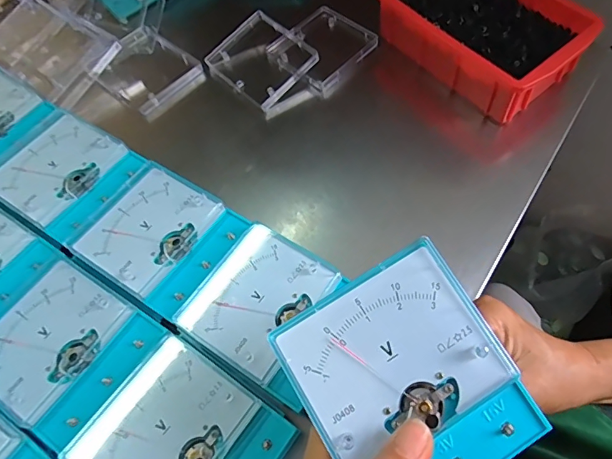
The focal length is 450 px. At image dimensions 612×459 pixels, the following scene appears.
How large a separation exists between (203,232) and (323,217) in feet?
0.337

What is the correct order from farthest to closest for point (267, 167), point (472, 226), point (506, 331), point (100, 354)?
point (267, 167), point (472, 226), point (100, 354), point (506, 331)

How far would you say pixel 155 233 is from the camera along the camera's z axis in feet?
1.252

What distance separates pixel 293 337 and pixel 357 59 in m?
0.363

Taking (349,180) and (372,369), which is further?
(349,180)

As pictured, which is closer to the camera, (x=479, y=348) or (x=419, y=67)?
(x=479, y=348)

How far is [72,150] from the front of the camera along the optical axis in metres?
0.430

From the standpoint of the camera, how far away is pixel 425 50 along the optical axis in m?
0.453

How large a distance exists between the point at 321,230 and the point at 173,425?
187mm

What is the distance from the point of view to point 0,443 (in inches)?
12.57

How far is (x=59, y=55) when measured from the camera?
1.714ft

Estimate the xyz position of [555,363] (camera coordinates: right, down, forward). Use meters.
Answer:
(0.147, 0.079, 0.248)

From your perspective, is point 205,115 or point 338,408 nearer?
point 338,408

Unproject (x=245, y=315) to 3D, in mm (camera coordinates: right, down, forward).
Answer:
(-43, 63, 338)

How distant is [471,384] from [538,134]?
0.313 meters

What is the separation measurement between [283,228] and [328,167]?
0.256 ft

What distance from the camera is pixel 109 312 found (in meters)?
0.352

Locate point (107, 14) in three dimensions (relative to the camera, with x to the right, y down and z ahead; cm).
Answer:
(-22.5, -24.8, 54.8)

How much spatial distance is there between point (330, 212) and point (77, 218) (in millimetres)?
210

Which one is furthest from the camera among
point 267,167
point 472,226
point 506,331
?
point 267,167

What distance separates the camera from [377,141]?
44.1 centimetres

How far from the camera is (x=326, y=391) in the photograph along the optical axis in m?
0.224

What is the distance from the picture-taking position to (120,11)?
1.819 ft
